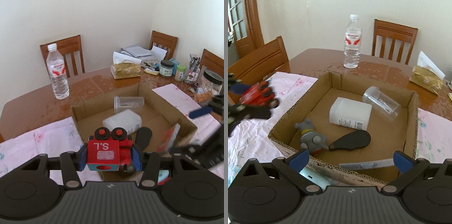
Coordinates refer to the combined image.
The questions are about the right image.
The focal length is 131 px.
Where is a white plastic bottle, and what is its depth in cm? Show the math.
Location: (350, 113)
Endpoints: (330, 108), (369, 118)
Span in the image = √((369 - 330)² + (118 - 108)²) = 40 px
Physical span ≈ 8.4 cm
Distance = focal length × physical span / span in the image = 131 × 8.4 / 40 = 27.5 cm
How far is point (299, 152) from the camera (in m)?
0.11
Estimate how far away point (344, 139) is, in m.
0.26
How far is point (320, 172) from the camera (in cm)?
22.8
